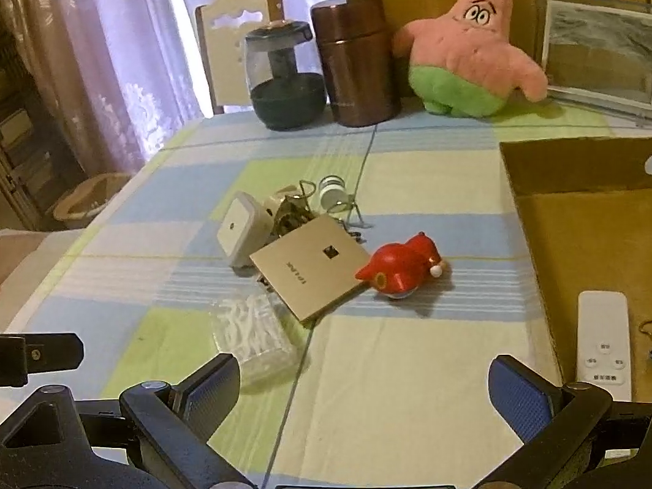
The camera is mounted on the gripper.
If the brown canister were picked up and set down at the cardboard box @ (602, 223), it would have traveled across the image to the right.
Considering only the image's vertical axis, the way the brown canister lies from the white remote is up.
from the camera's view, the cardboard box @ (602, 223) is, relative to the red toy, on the right.
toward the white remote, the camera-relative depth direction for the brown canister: closer
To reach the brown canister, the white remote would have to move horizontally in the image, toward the left.
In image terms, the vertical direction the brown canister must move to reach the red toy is down.
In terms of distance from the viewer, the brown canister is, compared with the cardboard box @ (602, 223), farther.
